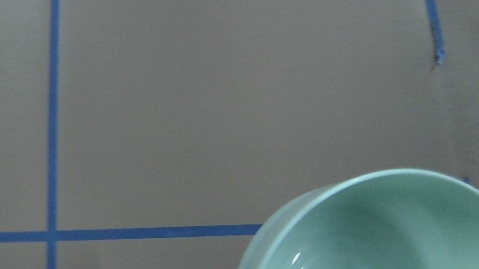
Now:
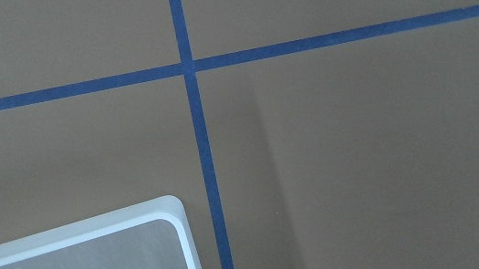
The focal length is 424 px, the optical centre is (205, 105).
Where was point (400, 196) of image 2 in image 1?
out of view
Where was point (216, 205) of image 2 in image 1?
out of view
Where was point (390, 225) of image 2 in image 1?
out of view
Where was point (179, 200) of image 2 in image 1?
out of view
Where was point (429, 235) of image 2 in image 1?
out of view
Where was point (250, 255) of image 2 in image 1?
out of view
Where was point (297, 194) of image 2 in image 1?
out of view
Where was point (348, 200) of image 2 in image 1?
out of view
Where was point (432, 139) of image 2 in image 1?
out of view
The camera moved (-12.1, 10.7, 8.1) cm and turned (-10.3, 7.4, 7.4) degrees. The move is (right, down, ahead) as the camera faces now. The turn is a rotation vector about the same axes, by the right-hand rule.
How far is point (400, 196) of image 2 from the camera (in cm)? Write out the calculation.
Match in image 1: out of view, so can't triangulate
Depth by eye ≈ 34.9 cm
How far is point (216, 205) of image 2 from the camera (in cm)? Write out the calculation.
Match in image 1: out of view, so can't triangulate
Depth by eye ≈ 35.1 cm
